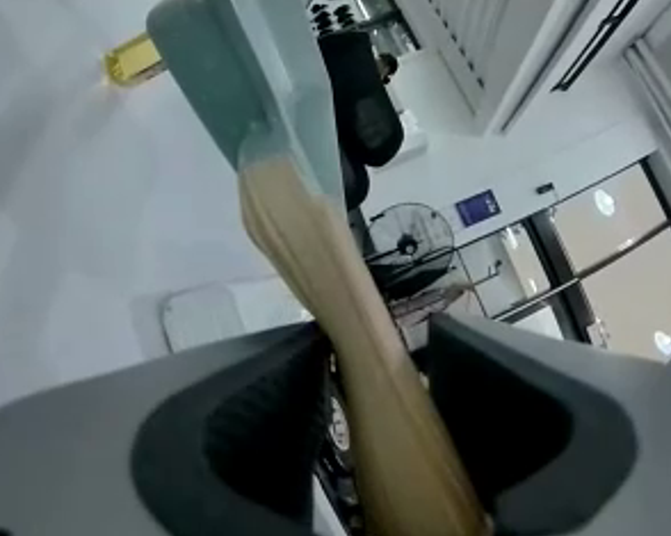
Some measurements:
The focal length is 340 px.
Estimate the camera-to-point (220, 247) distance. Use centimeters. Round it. 51
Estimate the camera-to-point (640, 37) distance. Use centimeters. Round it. 220
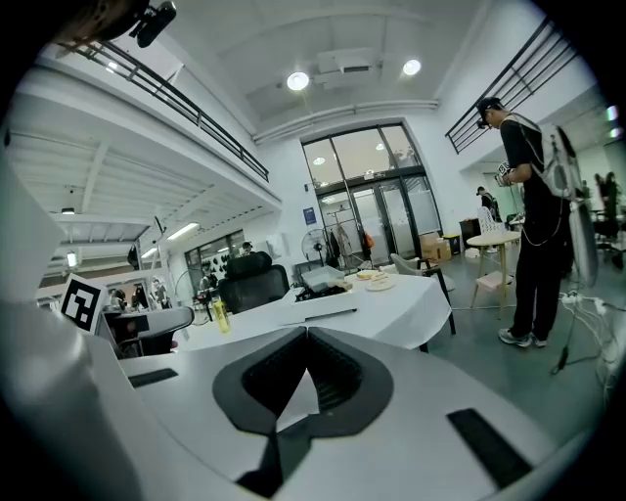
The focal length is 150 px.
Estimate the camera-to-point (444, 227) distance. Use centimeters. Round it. 340
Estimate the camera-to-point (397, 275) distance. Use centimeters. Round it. 79
